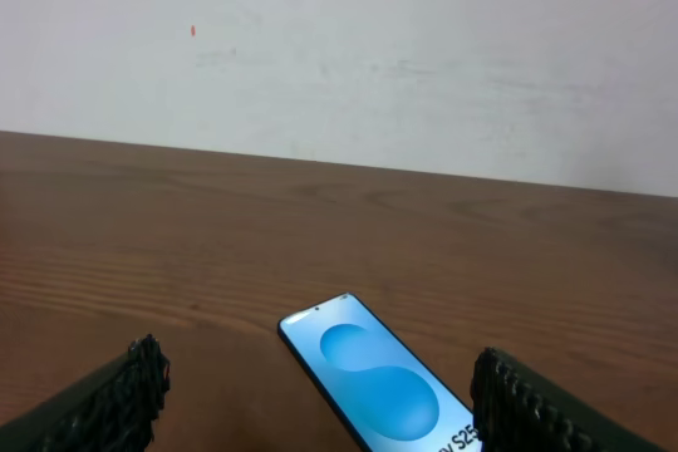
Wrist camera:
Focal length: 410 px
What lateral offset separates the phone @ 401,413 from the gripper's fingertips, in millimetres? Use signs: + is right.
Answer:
53
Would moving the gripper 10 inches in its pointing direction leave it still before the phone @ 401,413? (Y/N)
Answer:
N
